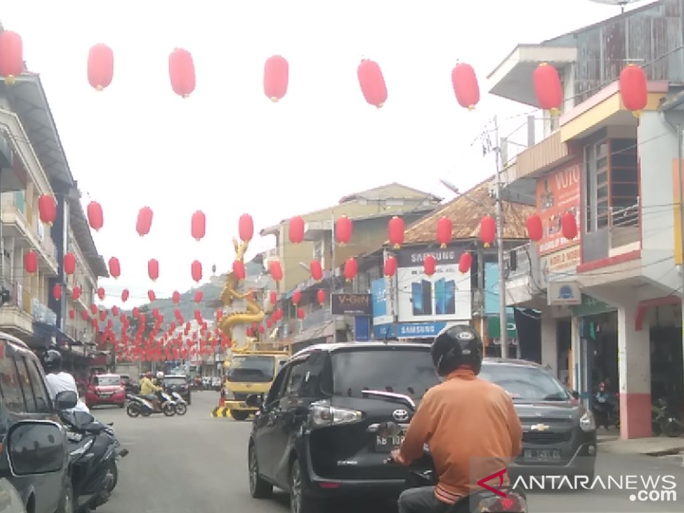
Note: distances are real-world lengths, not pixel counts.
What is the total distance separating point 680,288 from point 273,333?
58045 millimetres

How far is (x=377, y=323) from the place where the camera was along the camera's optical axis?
1815 inches

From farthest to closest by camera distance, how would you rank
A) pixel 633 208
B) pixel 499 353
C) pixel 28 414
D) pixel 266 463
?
pixel 499 353 > pixel 633 208 > pixel 266 463 > pixel 28 414

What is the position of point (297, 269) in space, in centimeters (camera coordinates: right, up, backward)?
(-322, -96, -7328)

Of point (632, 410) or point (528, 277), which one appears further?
point (528, 277)

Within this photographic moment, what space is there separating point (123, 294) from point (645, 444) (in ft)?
79.9

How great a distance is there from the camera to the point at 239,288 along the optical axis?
48201 mm

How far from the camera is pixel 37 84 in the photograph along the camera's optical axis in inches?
1293

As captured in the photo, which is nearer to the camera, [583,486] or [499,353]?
[583,486]

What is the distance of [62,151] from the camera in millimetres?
41164

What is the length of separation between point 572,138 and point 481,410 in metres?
20.3

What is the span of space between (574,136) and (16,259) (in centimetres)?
2053

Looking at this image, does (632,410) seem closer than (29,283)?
Yes

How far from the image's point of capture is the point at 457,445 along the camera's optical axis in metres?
4.53

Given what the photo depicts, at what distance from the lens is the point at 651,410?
22903 mm

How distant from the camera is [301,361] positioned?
1039cm

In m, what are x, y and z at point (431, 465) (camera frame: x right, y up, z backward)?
(0.44, -1.02, -4.91)

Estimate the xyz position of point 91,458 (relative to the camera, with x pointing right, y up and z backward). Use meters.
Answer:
(-2.39, -1.93, -9.61)

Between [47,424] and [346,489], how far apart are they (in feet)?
16.3

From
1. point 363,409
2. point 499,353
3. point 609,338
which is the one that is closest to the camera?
point 363,409

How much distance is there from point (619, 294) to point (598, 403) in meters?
3.85

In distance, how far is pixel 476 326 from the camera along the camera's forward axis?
41.2m

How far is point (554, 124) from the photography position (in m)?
27.4
